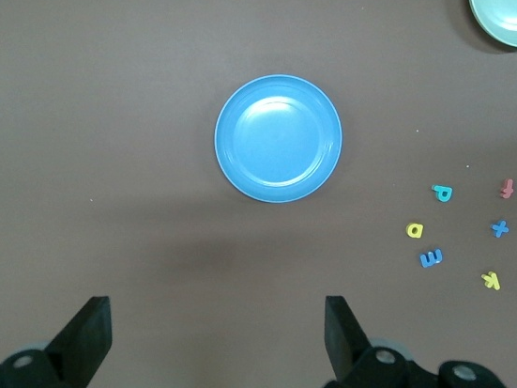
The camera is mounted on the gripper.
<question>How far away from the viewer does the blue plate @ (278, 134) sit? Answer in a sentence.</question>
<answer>I'd estimate 576 mm.</answer>
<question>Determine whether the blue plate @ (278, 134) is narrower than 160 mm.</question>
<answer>No</answer>
